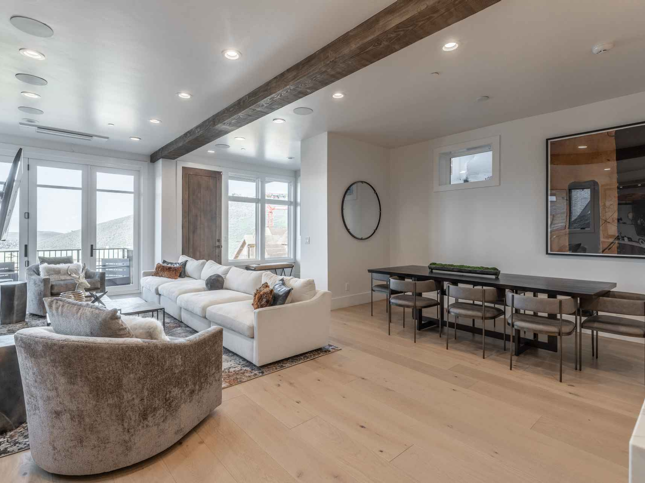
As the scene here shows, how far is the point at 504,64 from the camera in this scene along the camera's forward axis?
11.0 feet

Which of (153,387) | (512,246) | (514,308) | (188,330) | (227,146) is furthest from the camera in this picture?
(227,146)

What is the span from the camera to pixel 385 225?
6.50 m

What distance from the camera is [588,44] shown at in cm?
300

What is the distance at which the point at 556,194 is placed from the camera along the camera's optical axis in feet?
15.1

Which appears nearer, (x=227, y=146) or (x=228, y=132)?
(x=228, y=132)

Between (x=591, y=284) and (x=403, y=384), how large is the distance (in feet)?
7.16

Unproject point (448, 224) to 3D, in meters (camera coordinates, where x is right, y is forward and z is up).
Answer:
(2.09, 5.78, 0.27)

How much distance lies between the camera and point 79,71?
136 inches

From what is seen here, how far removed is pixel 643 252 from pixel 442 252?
2.47m

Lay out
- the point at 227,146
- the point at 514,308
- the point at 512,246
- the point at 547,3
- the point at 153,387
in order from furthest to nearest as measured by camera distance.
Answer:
the point at 227,146
the point at 512,246
the point at 514,308
the point at 547,3
the point at 153,387

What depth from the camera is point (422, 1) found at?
2.30 meters

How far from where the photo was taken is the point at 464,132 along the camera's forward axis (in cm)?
551

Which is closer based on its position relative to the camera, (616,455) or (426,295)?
(616,455)

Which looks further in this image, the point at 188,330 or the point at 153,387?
the point at 188,330

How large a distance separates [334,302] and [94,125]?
4625mm

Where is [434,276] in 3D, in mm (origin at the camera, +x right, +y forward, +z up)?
(1292, 4019, -408)

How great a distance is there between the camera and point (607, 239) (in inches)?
166

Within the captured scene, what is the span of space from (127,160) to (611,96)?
786cm

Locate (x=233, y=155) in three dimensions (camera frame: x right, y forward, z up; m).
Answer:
(-1.91, 7.29, 1.84)

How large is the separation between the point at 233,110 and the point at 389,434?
390cm

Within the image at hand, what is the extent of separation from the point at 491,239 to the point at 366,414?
12.7ft

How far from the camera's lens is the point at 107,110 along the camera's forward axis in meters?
4.55
